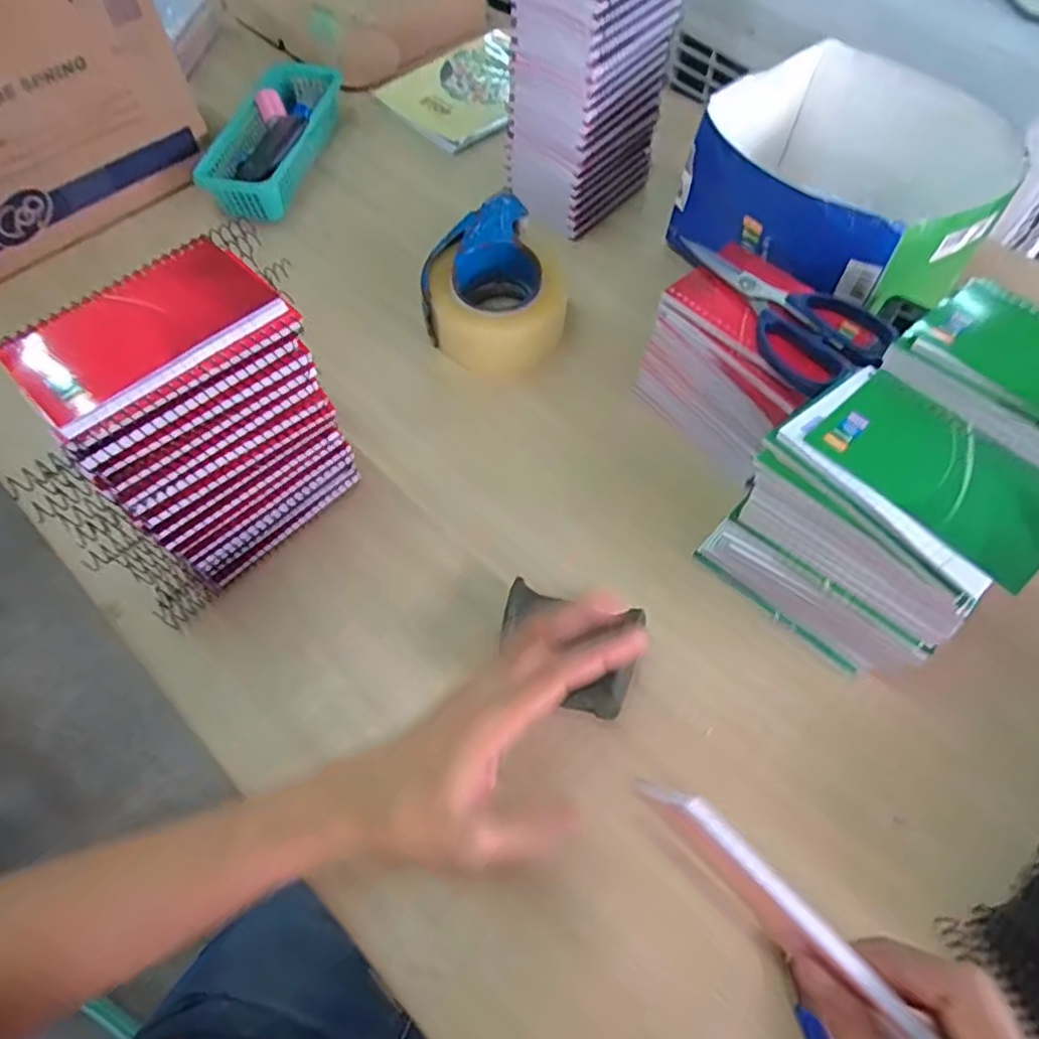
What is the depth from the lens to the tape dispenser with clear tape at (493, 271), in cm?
57.9
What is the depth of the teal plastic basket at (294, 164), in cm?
69.6
